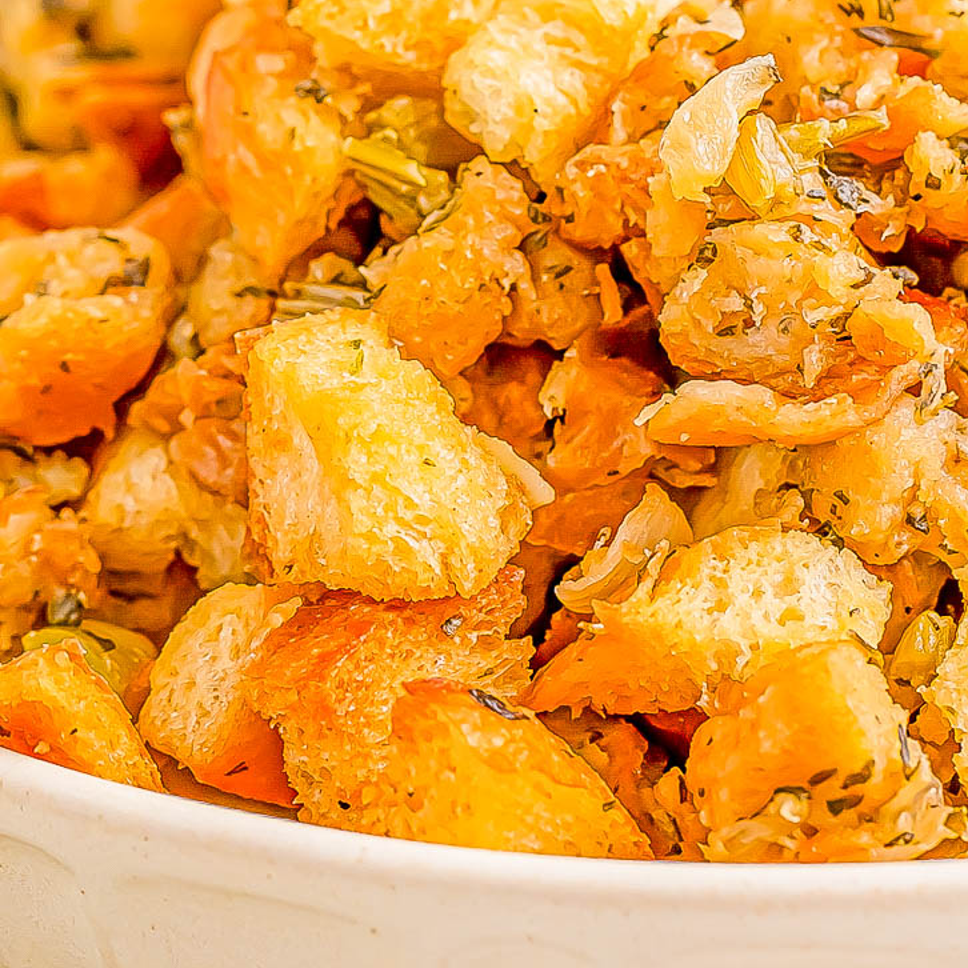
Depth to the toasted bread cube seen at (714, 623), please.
about 35.2 cm

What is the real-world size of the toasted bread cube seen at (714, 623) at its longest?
about 3.6 cm

